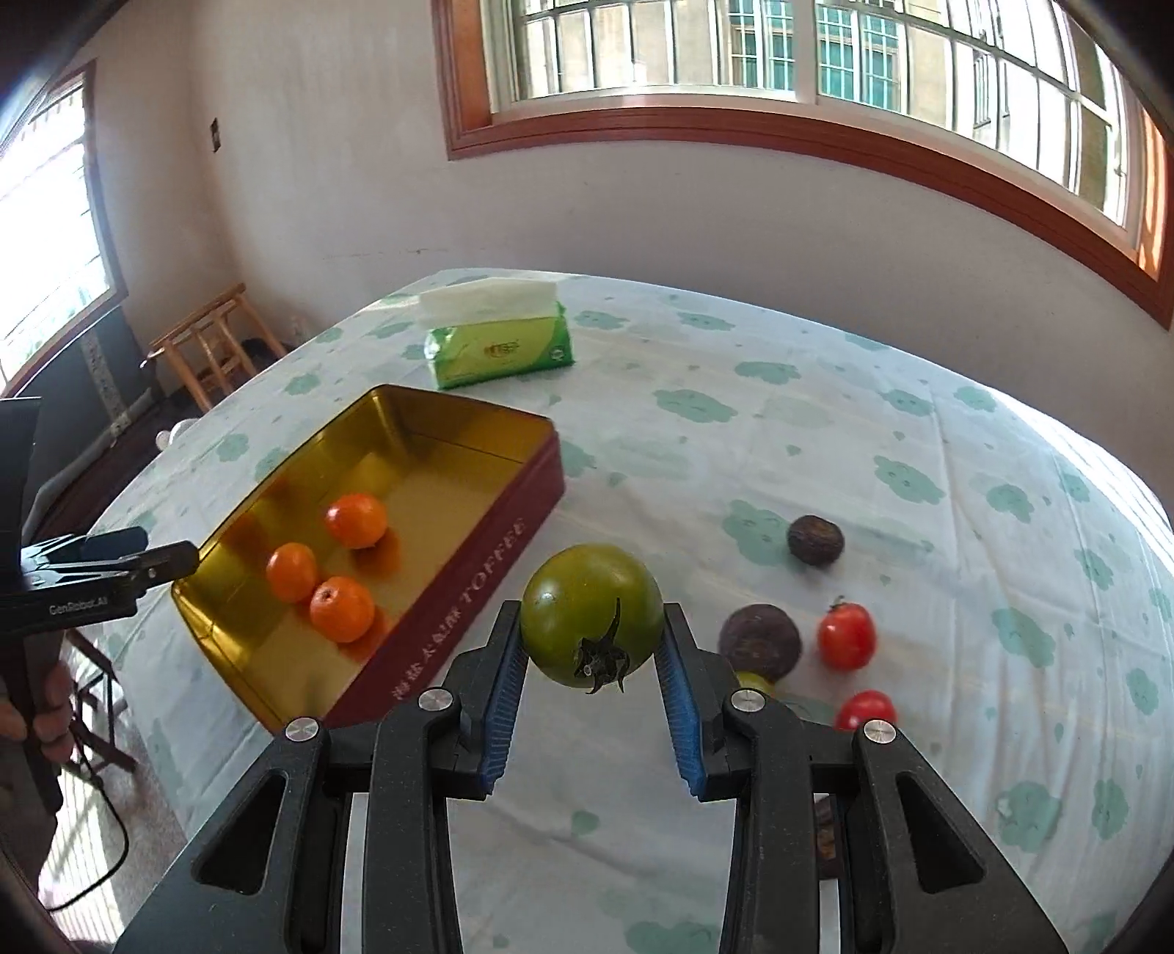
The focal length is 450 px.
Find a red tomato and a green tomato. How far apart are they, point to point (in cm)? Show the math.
Red tomato: pixel (845, 634), depth: about 18.7 cm
Green tomato: pixel (593, 607), depth: about 9.7 cm
Offset across the image: about 13.1 cm
Depth offset = 18.7 - 9.7 = 9.0 cm
Straight-line distance = sqrt(offset across the image^2 + depth offset^2) = sqrt(13.1^2 + 9.0^2) = 15.9 cm
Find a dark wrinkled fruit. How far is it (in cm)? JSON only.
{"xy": [760, 641], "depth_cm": 19.0}
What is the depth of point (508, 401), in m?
0.388
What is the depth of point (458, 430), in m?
0.331
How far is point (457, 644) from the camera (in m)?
0.226
